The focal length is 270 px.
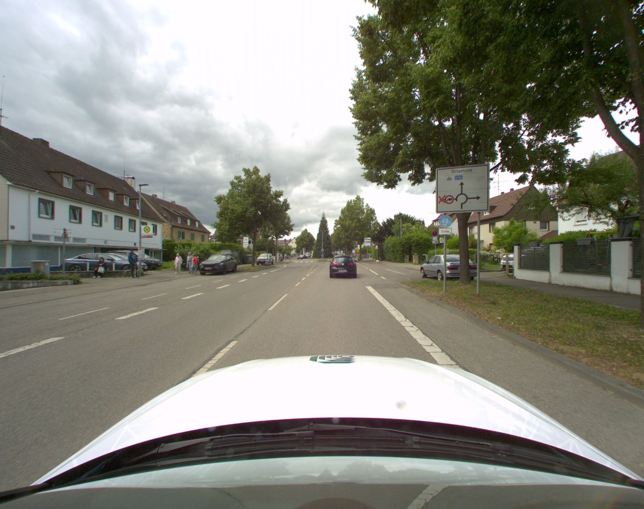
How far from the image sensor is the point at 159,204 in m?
51.1

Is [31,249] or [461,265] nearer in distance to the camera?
[461,265]

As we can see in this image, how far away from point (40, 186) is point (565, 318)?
30402mm

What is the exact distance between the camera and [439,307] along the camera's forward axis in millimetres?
7439

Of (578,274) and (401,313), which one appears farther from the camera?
(578,274)

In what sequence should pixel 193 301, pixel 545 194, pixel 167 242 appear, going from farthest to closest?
pixel 167 242
pixel 545 194
pixel 193 301

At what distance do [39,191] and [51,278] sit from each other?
1099 centimetres

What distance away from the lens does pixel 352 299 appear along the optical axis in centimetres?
899

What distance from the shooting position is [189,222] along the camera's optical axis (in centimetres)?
5490

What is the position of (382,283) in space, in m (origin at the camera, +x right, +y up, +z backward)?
(3.07, -1.42, -13.58)

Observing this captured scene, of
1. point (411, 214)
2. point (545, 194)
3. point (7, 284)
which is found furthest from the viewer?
point (411, 214)

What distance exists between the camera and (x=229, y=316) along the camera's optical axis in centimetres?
686

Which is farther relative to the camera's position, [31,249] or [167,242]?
[167,242]

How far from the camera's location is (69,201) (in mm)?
23295

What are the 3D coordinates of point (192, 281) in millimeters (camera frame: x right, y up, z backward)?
(-7973, -1630, -17114)

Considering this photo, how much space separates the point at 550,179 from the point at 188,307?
13477 millimetres

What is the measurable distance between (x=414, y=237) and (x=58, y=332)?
113ft

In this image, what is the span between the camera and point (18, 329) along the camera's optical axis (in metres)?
6.19

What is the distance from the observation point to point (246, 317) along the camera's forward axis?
6.70 m

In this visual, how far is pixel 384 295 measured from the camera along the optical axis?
9.67 m

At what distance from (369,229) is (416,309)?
40.6 meters

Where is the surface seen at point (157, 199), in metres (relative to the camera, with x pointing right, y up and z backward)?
(-31.04, 10.34, -52.53)

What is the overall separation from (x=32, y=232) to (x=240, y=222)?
1540cm
